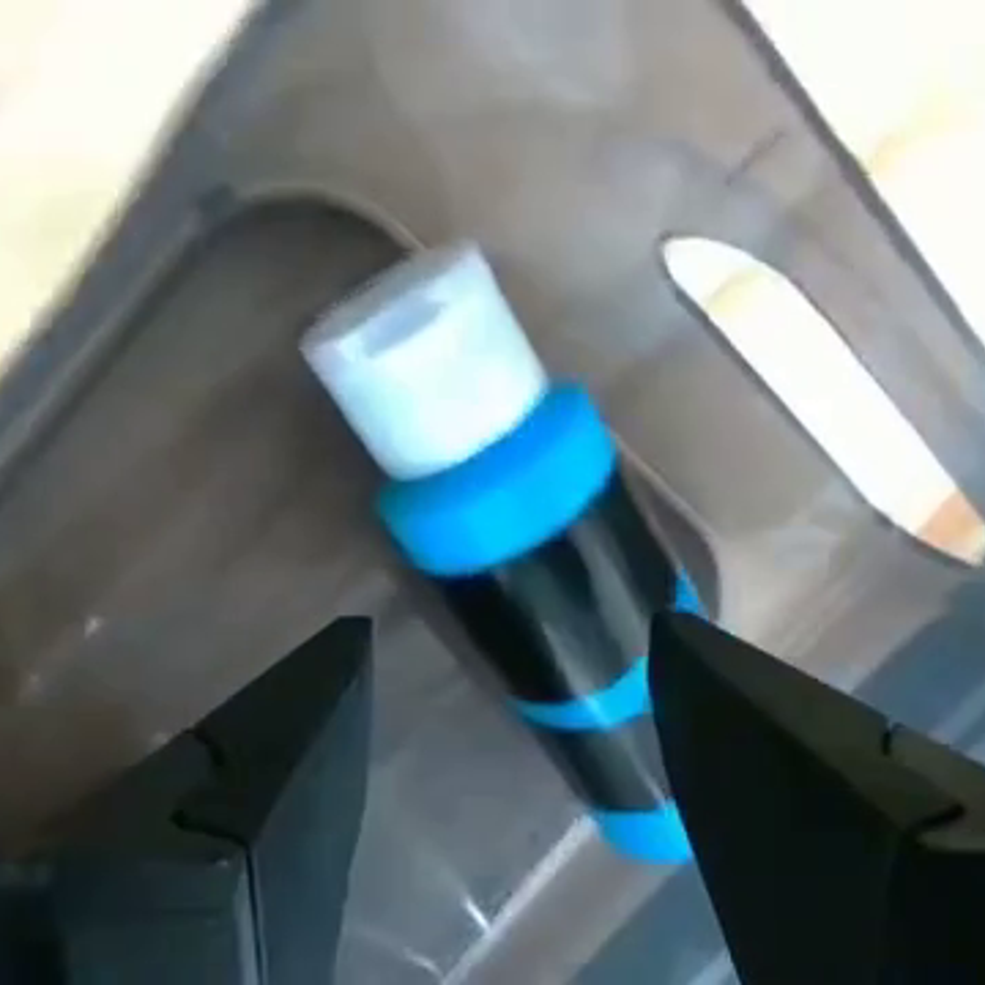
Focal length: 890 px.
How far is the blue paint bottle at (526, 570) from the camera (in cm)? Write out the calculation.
Physical span ≈ 3.0 cm
Edges: (450, 612), (638, 510)
Span in pixels = √((638 − 450)² + (612 − 510)²) = 214 px
Depth = focal length × physical span ÷ span in pixels = 890 × 3.0 ÷ 214 = 12.5 cm
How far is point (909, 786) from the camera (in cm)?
6.3
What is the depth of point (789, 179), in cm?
15.9
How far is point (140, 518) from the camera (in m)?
0.134
